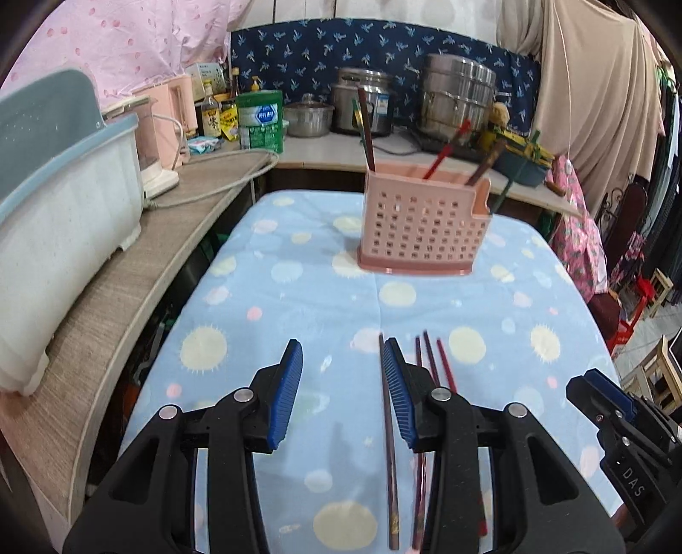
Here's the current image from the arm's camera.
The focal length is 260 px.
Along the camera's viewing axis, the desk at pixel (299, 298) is 34 centimetres out.
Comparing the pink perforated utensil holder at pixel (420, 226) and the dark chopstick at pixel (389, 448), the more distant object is the pink perforated utensil holder.
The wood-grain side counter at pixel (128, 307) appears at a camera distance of 23 centimetres.
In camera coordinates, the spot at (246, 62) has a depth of 85 centimetres.
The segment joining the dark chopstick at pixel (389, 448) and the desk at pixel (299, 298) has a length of 21 centimetres.
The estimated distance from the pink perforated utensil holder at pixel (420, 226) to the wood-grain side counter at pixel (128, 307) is 38 centimetres.
